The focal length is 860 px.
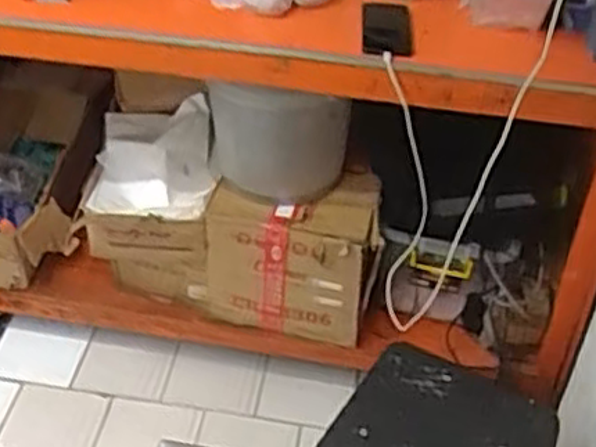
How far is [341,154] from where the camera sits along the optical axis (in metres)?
1.806

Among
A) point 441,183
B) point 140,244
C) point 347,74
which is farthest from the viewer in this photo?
point 140,244

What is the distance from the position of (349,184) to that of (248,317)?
356 mm

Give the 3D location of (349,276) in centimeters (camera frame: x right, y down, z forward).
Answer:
(10.0, 10.2, 167.1)

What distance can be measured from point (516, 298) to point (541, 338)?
0.096m

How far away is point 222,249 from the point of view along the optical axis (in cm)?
174.1

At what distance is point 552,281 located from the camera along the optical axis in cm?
174.6

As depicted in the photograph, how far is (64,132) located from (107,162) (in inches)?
15.24

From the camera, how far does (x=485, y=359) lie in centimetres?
180.8

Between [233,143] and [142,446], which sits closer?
[233,143]

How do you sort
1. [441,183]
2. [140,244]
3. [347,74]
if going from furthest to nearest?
[140,244] > [441,183] > [347,74]

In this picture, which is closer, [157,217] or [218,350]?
[157,217]

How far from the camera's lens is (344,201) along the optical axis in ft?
5.830

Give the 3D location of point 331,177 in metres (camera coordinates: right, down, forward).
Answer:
(0.072, -0.098, 1.852)

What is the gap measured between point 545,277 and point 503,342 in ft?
0.515

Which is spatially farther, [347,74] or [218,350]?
[218,350]

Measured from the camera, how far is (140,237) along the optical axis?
1792mm

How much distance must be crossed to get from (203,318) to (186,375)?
150 millimetres

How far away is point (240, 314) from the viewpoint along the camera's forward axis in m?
1.843

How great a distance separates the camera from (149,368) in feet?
6.362

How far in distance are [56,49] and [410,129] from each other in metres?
0.678

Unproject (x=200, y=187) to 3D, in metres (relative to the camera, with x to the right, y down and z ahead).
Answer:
(-0.209, -0.077, 1.831)

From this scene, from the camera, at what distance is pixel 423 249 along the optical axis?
1.756m
